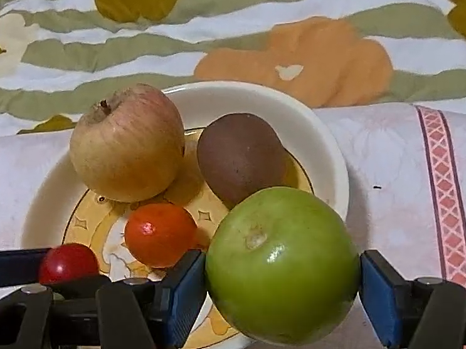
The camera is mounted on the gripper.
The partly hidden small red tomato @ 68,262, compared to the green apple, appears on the left side in the image.
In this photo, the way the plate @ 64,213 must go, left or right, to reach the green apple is right.
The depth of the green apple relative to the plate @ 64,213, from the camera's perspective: closer.
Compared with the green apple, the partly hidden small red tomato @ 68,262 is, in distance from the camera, farther.
